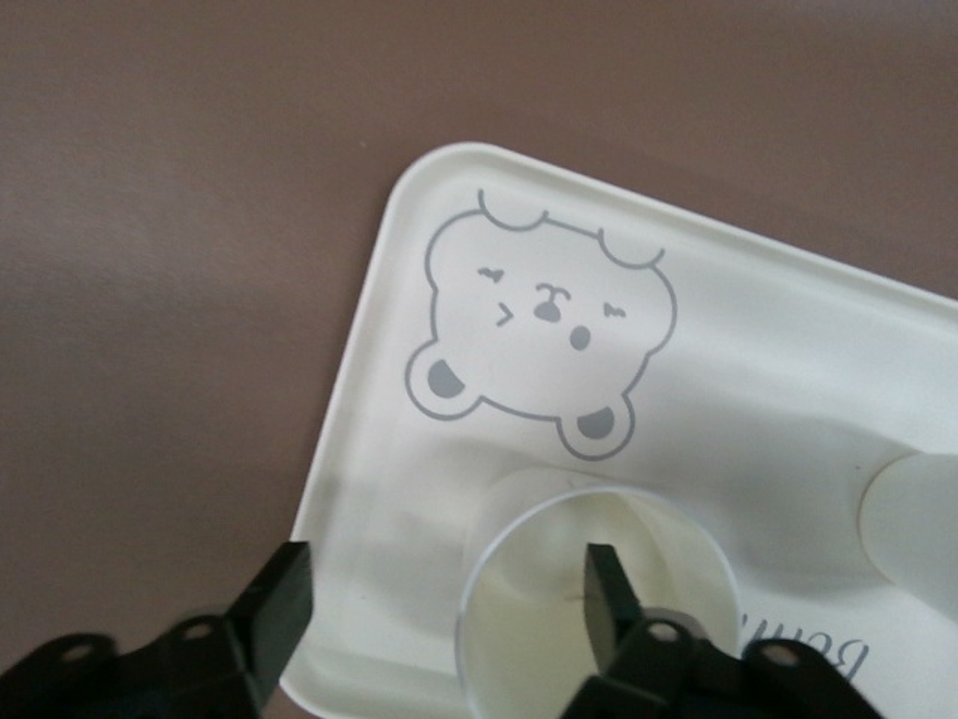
Q1. Relative to the gripper, is the tray at <554, 318> on the left? Yes or no?
A1. No

Q2. is the white cup at <909, 505> more right than the gripper fingers
Yes or no?
A2. Yes

Q3. What's the depth to the tray at <554, 318>? Tell me briefly.
A3. Around 22.6 cm.

Q4. How much farther forward along the gripper's axis is the white cup at <909, 505> than the fingertips? Tell me briefly.
A4. The white cup at <909, 505> is 6.1 cm ahead.

